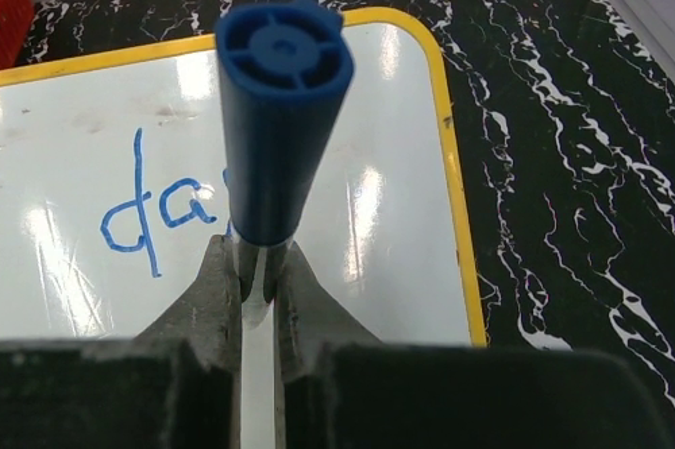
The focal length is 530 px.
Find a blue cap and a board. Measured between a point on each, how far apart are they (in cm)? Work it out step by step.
Blue cap: at (285, 62), depth: about 5.2 cm
Board: at (34, 201), depth: about 20.5 cm
Offset across the image: about 9.5 cm
Depth offset = 20.5 - 5.2 = 15.3 cm
Total distance = sqrt(offset across the image^2 + depth offset^2) = sqrt(9.5^2 + 15.3^2) = 18.0 cm
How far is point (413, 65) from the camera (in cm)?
20.6
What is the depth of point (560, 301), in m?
0.331
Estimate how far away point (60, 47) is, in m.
0.572
